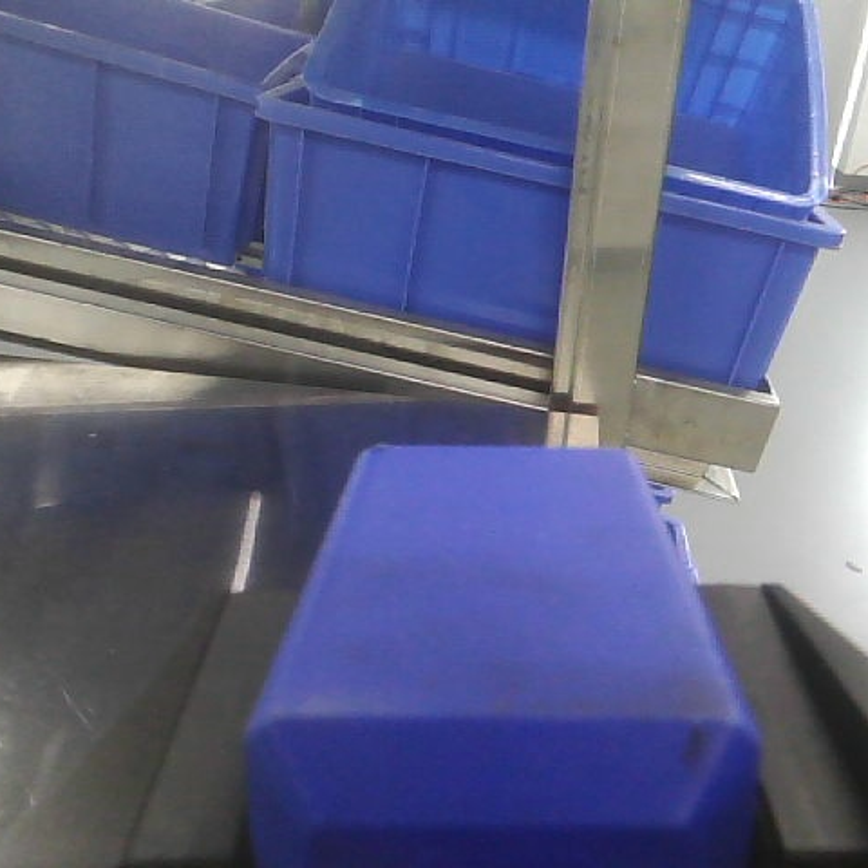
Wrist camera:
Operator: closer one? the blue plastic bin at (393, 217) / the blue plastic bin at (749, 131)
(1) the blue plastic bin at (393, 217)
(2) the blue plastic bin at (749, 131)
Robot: (1) the blue plastic bin at (393, 217)
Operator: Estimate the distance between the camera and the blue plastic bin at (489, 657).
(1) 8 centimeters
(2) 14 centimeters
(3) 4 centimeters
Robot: (1) 8 centimeters
